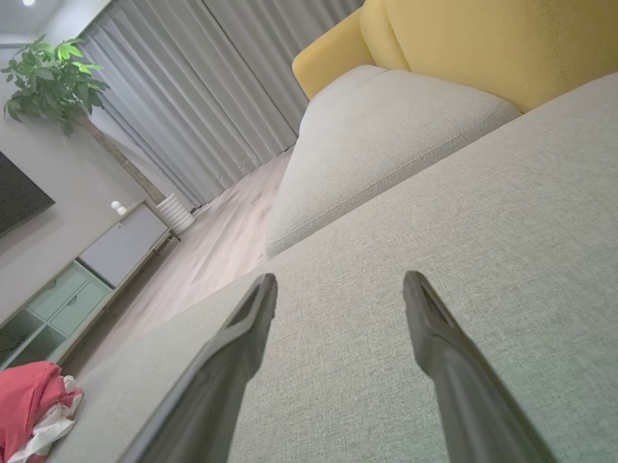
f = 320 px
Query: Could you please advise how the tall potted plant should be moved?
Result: Upright, holding the pot
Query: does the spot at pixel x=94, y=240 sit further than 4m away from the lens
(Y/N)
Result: N.
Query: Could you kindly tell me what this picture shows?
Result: It shows a tilted view of a living room from a gripper over a grey sofa, with a yellow backrest, grey curtains, a tall potted plant, a low cabinet and some red fabric.
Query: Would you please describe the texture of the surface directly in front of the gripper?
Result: It has a fine, woven fabric texture in a greyish colour.
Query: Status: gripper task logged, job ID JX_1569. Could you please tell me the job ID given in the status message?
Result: JX_1569
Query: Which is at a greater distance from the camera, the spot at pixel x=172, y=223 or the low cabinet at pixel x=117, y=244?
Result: The spot at pixel x=172, y=223.
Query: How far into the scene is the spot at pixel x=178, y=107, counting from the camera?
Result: 3.8m.
